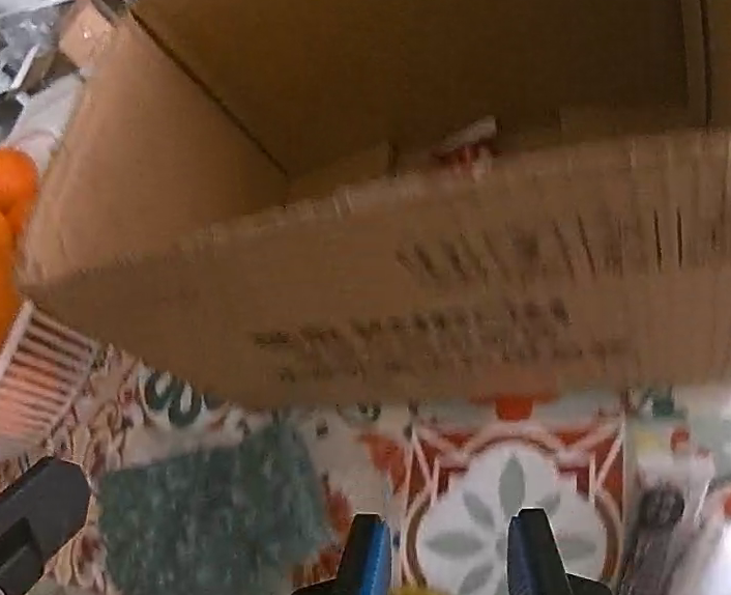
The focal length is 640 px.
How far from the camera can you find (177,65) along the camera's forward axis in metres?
0.29

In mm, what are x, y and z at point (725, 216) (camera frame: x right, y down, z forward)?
(74, -19, 117)

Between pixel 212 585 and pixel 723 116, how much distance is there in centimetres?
28.6

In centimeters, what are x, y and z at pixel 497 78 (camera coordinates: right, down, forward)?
(5.8, -10.2, 27.8)

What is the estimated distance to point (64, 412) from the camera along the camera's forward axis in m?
0.39

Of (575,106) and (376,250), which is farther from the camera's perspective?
(575,106)

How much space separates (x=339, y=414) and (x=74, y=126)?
0.17 m

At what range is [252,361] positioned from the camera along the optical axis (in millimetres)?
230

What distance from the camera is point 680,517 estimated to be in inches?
7.56

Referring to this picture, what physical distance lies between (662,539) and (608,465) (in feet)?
0.14

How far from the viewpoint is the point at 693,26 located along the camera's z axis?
0.696 ft

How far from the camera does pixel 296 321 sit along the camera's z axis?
0.19 metres

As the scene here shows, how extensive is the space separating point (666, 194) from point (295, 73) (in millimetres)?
214

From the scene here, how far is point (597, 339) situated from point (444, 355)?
5.1cm

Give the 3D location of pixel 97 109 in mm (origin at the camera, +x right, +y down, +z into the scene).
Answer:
(-111, -78, 239)

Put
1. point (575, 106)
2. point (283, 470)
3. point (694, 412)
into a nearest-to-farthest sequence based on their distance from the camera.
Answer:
point (694, 412) < point (283, 470) < point (575, 106)

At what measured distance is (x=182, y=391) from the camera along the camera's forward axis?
350 millimetres

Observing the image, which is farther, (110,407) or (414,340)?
(110,407)

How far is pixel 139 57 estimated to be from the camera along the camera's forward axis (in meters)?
0.26

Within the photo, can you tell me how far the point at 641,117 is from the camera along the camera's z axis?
27.5cm

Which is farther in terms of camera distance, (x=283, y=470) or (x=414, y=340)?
(x=283, y=470)

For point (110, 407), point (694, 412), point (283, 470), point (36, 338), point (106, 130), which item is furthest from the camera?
point (110, 407)

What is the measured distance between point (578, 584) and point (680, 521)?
13.2cm
